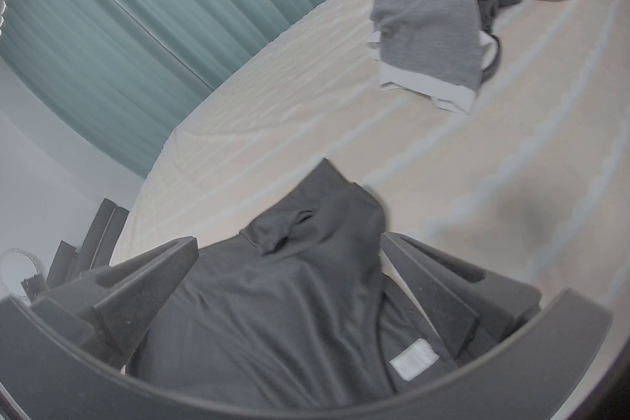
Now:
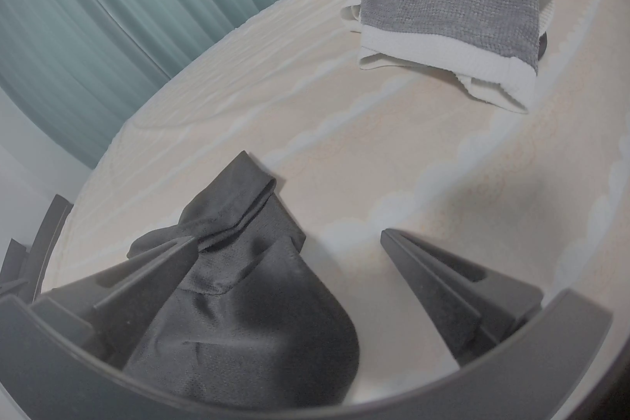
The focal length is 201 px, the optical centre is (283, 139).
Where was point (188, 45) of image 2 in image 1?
[227, 58]
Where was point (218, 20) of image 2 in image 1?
[252, 34]
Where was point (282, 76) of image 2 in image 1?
[330, 94]
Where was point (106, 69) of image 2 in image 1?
[150, 84]
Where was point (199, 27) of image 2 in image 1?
[235, 41]
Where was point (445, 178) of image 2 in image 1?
[420, 148]
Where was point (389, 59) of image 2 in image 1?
[397, 86]
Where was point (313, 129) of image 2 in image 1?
[355, 129]
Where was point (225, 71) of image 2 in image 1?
[278, 87]
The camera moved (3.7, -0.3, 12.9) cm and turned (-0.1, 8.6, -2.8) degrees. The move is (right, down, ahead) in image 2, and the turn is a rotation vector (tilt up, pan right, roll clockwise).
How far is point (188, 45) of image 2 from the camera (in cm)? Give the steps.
In image 1: (227, 58)
Lens distortion: too large to triangulate
Depth ≈ 122.0 cm
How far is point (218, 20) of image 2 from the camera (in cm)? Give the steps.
In image 1: (252, 34)
Lens distortion: too large to triangulate
Depth ≈ 115.0 cm
